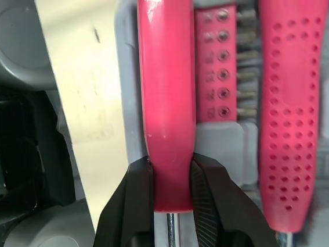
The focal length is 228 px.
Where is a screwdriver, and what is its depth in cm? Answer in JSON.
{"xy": [167, 99], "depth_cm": 8.0}
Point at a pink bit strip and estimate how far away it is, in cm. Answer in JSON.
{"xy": [215, 63], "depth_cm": 9.7}
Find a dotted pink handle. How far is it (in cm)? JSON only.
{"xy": [287, 117], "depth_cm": 9.4}
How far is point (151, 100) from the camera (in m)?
0.08
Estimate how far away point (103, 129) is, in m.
0.14
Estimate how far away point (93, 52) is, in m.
0.13
